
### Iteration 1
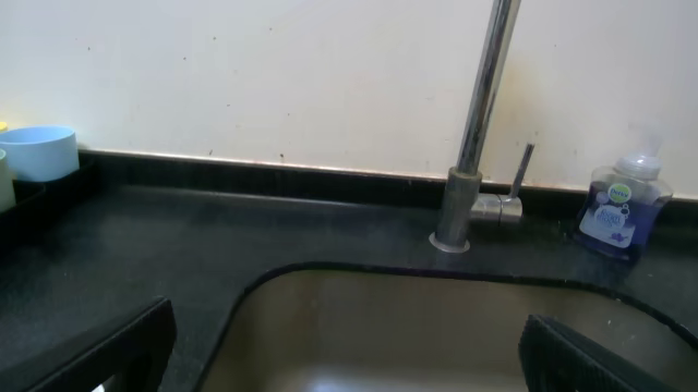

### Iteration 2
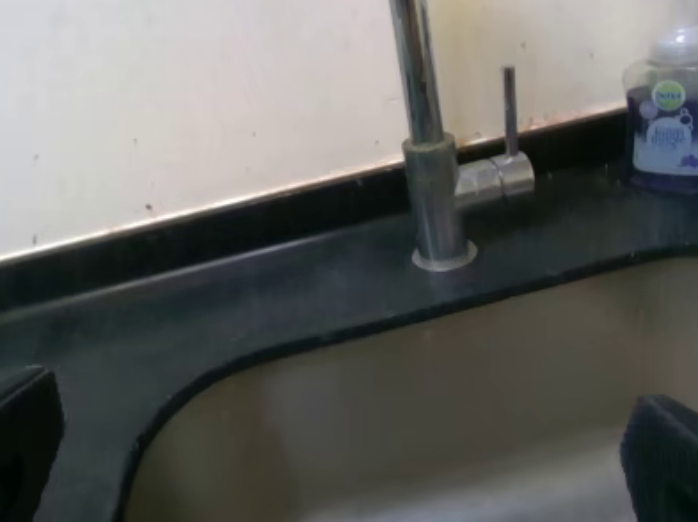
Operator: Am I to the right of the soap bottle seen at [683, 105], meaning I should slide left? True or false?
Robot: False.
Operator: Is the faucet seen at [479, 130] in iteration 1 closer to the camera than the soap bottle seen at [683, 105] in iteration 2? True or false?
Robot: True.
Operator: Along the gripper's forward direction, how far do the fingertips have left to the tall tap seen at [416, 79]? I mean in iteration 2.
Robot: Approx. 11.6 inches.
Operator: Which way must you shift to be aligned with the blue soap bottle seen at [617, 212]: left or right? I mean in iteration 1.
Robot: Right.
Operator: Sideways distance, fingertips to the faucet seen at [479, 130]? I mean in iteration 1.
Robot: 5.0 inches to the right.
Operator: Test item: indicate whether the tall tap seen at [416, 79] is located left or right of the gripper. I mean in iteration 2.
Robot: Right.
